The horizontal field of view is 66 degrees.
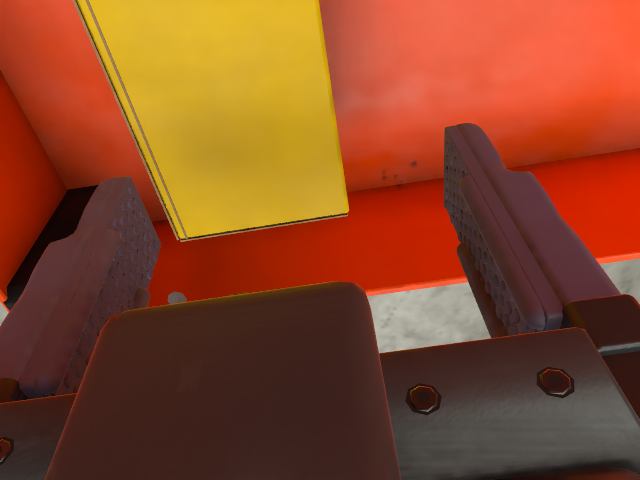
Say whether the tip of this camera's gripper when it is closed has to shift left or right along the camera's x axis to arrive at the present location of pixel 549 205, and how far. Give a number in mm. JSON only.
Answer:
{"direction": "right", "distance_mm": 60}

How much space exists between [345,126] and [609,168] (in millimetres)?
169

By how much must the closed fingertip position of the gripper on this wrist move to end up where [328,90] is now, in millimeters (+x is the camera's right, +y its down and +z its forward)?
(12, -40, 30)

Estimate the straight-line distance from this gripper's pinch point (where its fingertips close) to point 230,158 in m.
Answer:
0.06

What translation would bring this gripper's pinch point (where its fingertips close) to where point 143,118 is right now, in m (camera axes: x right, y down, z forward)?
(-0.059, -0.031, 0.033)

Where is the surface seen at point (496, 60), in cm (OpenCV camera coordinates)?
(10.1, -10.3, 28.4)

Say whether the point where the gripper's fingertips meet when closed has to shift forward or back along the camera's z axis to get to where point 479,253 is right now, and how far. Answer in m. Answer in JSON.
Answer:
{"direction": "back", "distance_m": 0.032}

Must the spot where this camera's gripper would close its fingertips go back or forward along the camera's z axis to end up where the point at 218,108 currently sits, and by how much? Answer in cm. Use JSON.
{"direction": "forward", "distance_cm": 3.2}

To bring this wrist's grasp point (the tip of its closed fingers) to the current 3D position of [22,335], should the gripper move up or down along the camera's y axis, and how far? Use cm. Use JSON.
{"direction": "down", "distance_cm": 3.6}

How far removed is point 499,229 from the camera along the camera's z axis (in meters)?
0.11

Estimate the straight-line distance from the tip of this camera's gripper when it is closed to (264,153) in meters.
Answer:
0.05

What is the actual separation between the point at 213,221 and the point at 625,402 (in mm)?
184

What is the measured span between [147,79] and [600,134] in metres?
0.28

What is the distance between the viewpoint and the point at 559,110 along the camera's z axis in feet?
1.00

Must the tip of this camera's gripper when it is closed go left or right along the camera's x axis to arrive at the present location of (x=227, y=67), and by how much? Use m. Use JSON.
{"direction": "left", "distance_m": 0.025}

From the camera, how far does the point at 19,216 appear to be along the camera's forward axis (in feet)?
0.89

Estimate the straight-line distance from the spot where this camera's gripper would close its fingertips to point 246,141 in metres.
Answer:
0.05

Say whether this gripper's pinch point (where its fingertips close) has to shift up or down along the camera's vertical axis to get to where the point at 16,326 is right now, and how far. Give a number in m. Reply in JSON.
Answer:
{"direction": "down", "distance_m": 0.034}

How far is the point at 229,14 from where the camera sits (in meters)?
0.17

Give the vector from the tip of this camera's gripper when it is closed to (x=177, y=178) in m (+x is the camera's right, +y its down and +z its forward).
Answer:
(-0.051, -0.010, 0.051)
